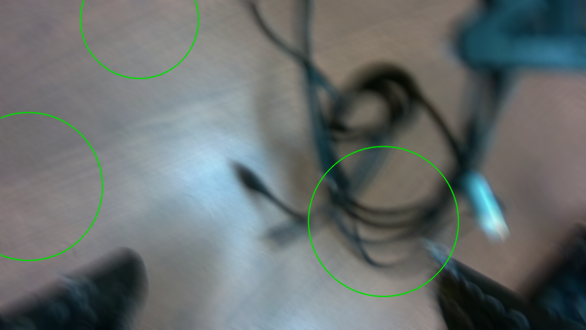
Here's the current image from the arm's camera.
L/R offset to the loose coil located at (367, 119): 8.4 centimeters to the right
